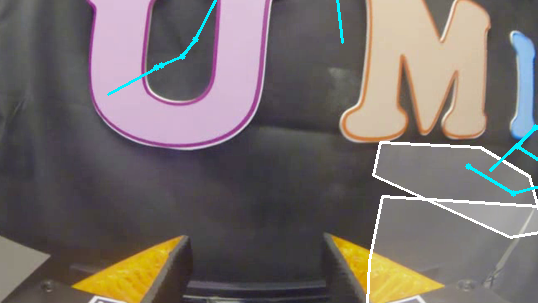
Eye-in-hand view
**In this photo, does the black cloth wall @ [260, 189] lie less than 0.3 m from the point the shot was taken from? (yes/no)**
no

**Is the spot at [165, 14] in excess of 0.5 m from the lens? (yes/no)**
no

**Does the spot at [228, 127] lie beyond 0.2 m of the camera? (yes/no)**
yes

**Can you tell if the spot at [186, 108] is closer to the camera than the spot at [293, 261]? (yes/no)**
yes

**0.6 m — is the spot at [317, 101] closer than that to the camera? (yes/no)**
yes

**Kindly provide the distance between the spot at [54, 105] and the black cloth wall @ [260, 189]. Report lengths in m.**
0.388 m

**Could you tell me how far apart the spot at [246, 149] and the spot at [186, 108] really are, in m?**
0.107 m

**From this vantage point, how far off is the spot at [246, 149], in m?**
0.384 m

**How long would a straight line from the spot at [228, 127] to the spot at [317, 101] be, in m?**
0.130 m

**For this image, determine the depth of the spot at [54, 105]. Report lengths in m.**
0.352 m

